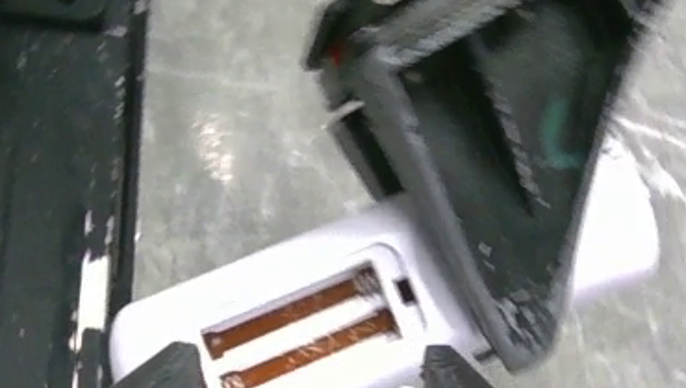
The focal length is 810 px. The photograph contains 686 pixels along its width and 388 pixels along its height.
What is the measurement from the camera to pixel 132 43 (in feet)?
1.19

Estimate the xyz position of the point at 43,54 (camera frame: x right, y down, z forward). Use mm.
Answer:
(-127, -58, 345)

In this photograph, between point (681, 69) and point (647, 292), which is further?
point (681, 69)

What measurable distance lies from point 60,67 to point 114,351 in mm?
189

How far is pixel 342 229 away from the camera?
0.20 meters

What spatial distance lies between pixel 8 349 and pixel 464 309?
0.19 meters

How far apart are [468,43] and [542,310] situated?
65mm

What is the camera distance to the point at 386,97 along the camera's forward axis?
173mm

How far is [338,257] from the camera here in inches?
7.63

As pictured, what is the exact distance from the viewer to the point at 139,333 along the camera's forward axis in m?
0.19

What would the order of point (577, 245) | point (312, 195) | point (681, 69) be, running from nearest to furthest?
point (577, 245)
point (312, 195)
point (681, 69)

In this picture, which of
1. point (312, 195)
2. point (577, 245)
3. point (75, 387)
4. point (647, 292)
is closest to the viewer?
point (577, 245)

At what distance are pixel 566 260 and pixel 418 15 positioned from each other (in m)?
0.07

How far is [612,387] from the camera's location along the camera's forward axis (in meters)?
0.36

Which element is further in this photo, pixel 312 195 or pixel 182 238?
pixel 312 195

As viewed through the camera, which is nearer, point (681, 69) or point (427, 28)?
point (427, 28)

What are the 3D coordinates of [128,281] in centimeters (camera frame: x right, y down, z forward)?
(-8.6, 3.5, 32.0)

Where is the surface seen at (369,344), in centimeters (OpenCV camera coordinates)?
(0.6, 3.7, 19.4)

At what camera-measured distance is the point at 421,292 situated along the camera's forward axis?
194mm

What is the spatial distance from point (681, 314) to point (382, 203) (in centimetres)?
24.8

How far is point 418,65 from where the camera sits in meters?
0.18

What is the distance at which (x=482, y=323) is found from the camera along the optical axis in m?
0.19

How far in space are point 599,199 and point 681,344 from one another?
213 mm
